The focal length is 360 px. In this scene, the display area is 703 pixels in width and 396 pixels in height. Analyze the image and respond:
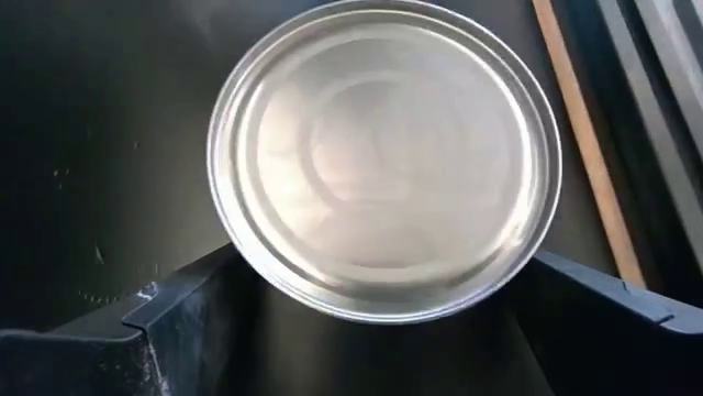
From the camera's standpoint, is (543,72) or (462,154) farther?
(543,72)

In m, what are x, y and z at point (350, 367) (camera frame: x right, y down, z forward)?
(0.000, 0.050, 0.104)

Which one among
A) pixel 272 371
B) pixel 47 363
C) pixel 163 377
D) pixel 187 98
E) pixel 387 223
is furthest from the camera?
pixel 187 98

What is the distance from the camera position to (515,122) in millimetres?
84

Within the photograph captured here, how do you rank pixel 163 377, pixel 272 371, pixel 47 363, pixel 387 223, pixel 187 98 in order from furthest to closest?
pixel 187 98, pixel 272 371, pixel 387 223, pixel 163 377, pixel 47 363

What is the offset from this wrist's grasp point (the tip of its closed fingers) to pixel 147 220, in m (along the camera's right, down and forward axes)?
(-0.079, -0.011, 0.009)

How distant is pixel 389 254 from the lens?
0.08 meters

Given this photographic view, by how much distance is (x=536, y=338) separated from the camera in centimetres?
8.8

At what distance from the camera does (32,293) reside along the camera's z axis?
4.34 inches

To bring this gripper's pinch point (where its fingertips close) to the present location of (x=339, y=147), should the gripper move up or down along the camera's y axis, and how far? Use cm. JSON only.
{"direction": "up", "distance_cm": 3.1}

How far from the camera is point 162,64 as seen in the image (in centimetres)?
13.7

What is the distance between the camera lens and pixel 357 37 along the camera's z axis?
0.09 m

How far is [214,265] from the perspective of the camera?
83 millimetres

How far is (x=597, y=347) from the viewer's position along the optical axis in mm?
70

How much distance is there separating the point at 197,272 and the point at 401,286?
4.6 centimetres

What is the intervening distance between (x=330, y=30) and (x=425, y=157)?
39 millimetres

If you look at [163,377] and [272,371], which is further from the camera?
[272,371]

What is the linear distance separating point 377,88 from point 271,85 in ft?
0.09

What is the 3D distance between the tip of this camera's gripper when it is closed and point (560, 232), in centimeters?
5.9

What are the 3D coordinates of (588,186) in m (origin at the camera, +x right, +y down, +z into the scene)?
(0.081, -0.004, 0.121)

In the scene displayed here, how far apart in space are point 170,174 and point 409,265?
0.295ft

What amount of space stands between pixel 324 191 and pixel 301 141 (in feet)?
0.04

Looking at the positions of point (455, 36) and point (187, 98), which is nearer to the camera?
point (455, 36)

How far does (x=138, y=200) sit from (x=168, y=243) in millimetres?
19

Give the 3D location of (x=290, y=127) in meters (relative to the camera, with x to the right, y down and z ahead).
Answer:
(-0.015, -0.017, 0.086)

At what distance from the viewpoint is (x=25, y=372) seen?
0.04 metres

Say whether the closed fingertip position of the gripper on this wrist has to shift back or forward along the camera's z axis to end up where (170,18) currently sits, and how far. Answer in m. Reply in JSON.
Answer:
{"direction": "forward", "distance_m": 0.035}
